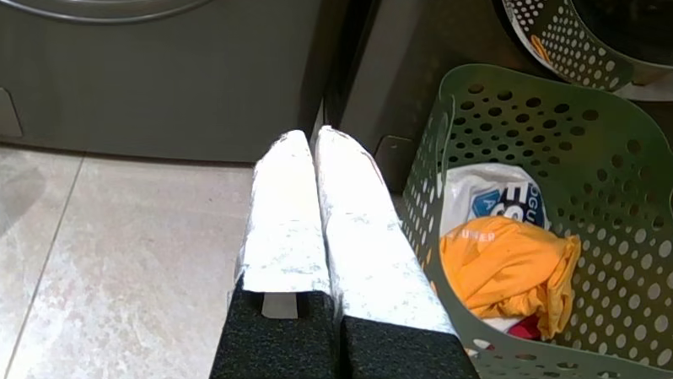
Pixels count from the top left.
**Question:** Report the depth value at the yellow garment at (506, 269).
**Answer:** ~29.5 inches

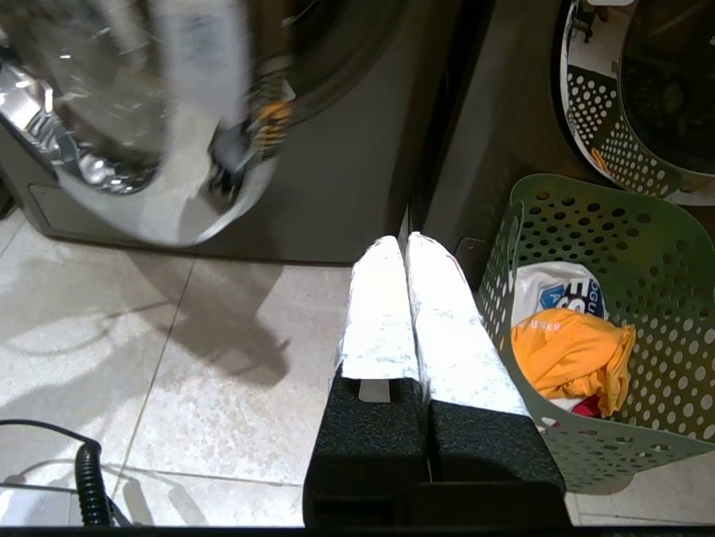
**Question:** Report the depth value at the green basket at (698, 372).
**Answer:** ~24.7 inches

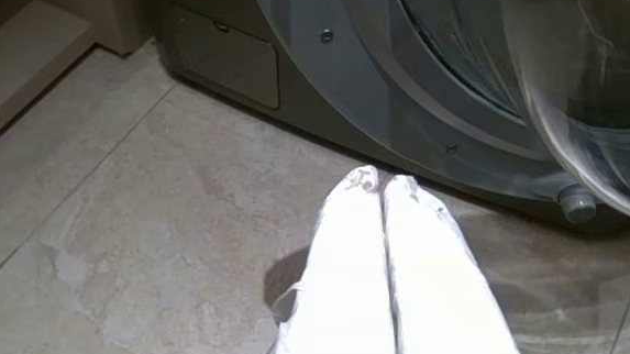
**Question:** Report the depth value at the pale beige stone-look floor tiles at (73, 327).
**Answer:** ~31.7 inches

